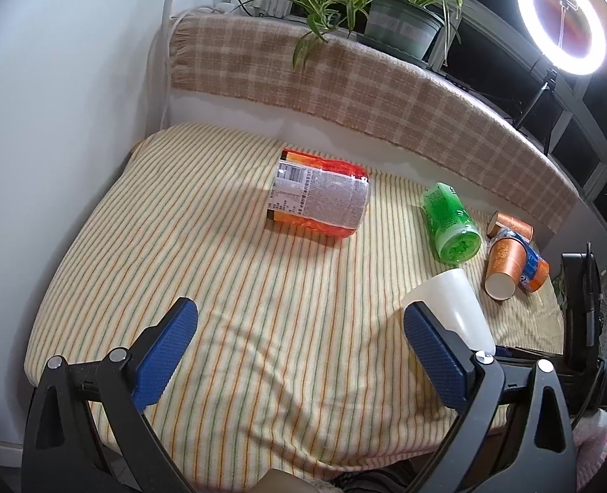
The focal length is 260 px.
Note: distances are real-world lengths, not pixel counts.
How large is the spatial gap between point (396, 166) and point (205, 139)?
32.7 cm

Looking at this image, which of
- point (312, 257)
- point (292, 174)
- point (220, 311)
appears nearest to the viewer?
point (220, 311)

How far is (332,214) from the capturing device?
249 millimetres

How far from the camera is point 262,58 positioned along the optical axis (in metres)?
0.298

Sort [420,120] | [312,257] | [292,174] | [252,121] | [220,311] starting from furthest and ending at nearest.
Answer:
[252,121] → [420,120] → [312,257] → [292,174] → [220,311]

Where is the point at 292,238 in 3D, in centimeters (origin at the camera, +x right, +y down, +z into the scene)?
(-1.2, -0.9, 28.3)

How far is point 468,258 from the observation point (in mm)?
307

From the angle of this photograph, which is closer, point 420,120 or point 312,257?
point 312,257

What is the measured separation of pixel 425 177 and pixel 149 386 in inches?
18.92

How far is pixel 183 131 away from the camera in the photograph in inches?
14.31

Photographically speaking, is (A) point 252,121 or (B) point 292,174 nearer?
(B) point 292,174

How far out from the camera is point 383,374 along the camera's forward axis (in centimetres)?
20.6

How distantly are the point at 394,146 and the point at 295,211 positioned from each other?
0.243m

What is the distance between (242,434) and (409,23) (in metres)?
0.581

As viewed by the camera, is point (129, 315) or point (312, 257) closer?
point (129, 315)

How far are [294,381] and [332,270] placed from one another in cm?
12.3

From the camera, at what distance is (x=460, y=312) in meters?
0.185

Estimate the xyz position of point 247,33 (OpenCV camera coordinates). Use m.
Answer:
(-0.080, -0.304, 0.268)

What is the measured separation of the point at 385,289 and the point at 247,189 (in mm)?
203

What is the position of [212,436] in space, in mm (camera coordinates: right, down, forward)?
(-65, 141, 142)

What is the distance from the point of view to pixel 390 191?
396 millimetres

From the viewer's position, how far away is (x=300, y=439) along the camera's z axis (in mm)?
158

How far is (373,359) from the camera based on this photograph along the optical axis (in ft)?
0.701
